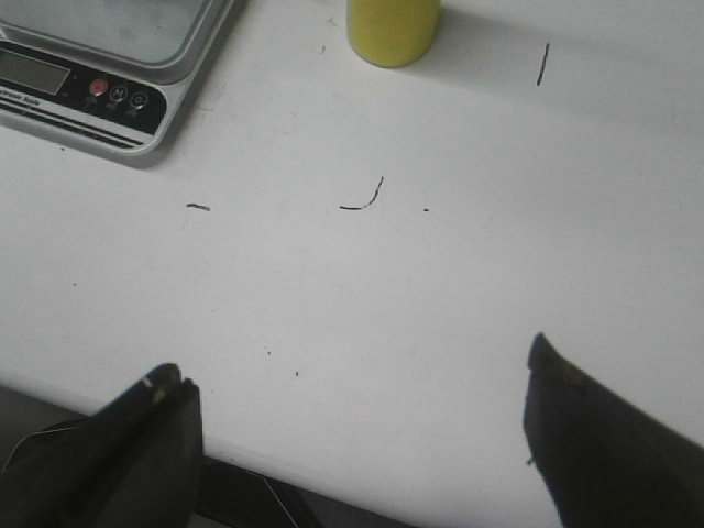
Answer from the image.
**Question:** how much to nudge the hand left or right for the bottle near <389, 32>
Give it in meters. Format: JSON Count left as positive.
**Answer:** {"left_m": -0.022}

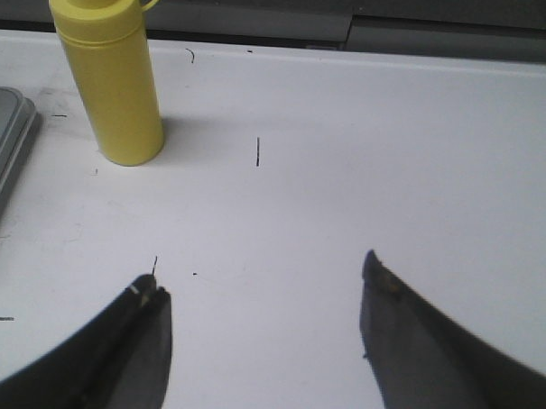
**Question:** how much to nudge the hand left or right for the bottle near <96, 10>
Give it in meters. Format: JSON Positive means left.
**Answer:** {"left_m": 0.111}

